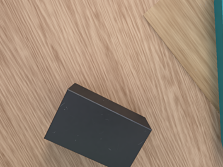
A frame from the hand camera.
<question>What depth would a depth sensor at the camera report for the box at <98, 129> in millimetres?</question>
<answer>230 millimeters</answer>
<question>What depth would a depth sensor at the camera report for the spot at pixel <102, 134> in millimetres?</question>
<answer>231 millimeters</answer>
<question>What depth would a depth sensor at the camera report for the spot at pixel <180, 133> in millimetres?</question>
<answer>283 millimeters</answer>
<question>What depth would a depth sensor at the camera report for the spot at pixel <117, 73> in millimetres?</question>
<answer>267 millimeters</answer>
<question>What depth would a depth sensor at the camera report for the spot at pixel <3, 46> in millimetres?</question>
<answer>260 millimeters</answer>
